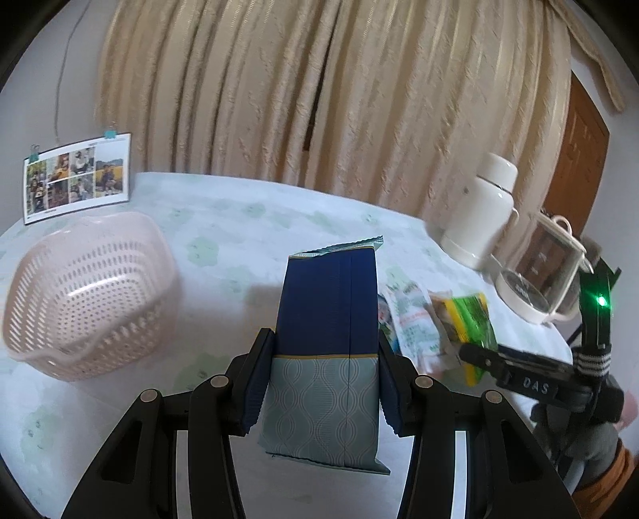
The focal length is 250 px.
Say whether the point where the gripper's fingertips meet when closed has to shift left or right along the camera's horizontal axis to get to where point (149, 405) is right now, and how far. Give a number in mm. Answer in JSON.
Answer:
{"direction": "left", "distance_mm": 55}

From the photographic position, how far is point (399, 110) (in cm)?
74.7

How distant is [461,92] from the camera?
0.662m

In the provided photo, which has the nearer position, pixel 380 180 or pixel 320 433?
pixel 320 433

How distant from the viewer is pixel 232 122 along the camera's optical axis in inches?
29.23

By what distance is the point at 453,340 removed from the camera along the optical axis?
0.213 meters

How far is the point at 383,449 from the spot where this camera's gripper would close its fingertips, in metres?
0.111

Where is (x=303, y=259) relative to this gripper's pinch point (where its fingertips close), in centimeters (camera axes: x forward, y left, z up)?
(1.0, 0.9, 4.1)

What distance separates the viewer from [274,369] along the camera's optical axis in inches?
4.16

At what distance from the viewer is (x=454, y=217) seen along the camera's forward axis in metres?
0.470

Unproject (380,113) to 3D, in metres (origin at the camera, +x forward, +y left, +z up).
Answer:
(0.800, -0.237, 0.617)

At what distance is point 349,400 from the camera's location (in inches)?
3.60

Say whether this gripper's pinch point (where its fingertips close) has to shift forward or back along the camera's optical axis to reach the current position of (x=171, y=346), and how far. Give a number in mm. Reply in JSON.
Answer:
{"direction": "forward", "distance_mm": 42}

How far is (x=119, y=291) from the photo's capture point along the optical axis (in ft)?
0.635

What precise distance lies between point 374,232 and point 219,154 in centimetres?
66.3

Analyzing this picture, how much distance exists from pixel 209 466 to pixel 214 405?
0.023 metres

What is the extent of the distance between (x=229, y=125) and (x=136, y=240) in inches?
29.09

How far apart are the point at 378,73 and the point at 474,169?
0.600m

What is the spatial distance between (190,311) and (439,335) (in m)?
0.241

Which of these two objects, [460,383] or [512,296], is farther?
[512,296]

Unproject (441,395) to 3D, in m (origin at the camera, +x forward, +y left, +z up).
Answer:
(0.067, -0.040, -0.041)

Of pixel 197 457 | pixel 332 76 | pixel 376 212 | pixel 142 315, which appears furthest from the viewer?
pixel 332 76

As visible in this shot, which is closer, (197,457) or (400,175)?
(197,457)

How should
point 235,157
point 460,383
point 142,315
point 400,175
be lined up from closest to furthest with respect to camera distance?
point 142,315, point 460,383, point 235,157, point 400,175

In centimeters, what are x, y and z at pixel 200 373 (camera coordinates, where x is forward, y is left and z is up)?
(16.3, 9.3, -7.9)

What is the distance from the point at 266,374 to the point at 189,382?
0.103 m

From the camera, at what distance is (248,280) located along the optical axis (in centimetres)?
27.1
